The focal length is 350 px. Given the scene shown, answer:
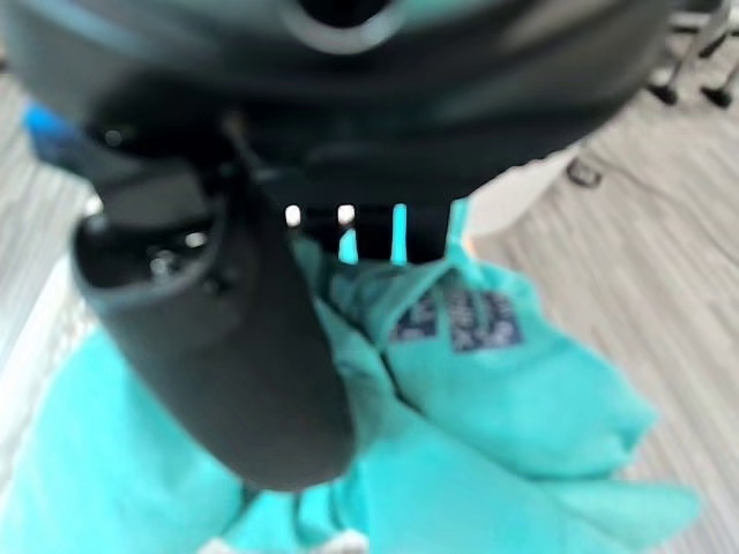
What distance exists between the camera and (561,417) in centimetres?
8.5

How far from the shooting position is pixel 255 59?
45 millimetres

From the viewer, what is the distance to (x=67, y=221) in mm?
958

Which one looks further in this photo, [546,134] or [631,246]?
[631,246]

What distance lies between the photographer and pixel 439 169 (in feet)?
0.204

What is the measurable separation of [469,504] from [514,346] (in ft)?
0.130

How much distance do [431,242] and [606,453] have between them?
0.070 m

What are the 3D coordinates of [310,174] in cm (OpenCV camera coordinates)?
(-1.0, -2.0, 6.1)

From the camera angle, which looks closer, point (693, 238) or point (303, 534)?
point (303, 534)

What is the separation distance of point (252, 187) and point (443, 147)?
0.032 metres

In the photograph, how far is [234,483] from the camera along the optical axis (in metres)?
0.095

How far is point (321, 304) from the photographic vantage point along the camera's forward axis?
9.4cm

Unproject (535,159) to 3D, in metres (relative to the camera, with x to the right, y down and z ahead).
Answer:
(0.030, -0.023, 0.063)

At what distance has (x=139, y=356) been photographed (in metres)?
0.054

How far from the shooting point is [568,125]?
58 millimetres

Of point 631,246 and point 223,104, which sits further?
point 631,246

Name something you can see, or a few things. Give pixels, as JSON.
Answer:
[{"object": "teal garment", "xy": [461, 381]}]

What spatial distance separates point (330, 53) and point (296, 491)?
0.269 ft
